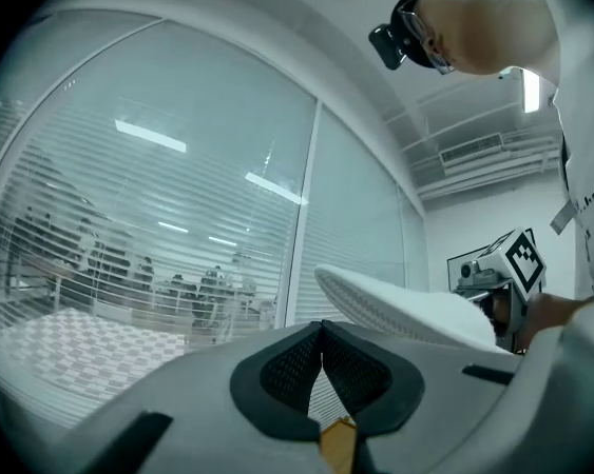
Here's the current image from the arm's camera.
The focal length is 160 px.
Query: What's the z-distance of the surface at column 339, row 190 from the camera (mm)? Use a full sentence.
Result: The surface at column 339, row 190 sits 780 millimetres from the camera.
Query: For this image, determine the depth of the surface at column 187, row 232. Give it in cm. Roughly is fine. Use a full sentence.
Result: The surface at column 187, row 232 has a depth from the camera of 38 centimetres.
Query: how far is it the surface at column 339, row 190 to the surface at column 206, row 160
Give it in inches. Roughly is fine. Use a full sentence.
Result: Measured in 3D, the distance from the surface at column 339, row 190 to the surface at column 206, row 160 is 24 inches.
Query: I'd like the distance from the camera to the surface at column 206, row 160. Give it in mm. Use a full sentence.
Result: Seen from the camera, the surface at column 206, row 160 lies at a depth of 428 millimetres.
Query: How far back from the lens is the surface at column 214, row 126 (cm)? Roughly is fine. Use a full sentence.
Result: The depth of the surface at column 214, row 126 is 45 centimetres.
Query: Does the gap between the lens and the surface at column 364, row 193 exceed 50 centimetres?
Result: yes
